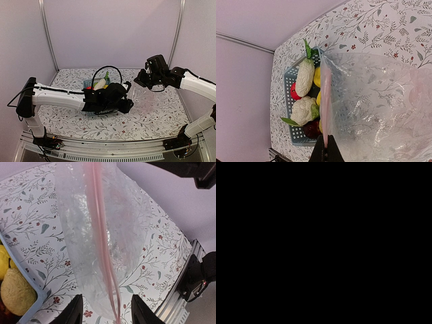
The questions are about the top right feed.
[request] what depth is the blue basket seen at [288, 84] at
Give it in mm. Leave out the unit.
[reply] 459
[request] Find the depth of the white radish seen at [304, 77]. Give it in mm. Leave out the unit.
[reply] 343
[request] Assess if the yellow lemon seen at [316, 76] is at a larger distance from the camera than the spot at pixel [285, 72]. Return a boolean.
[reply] false
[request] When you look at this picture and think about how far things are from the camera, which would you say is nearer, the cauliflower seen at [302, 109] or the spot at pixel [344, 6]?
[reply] cauliflower seen at [302, 109]
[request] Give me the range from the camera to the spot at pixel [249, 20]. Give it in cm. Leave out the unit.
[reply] 48.5
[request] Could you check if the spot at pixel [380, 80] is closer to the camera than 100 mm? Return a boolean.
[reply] false
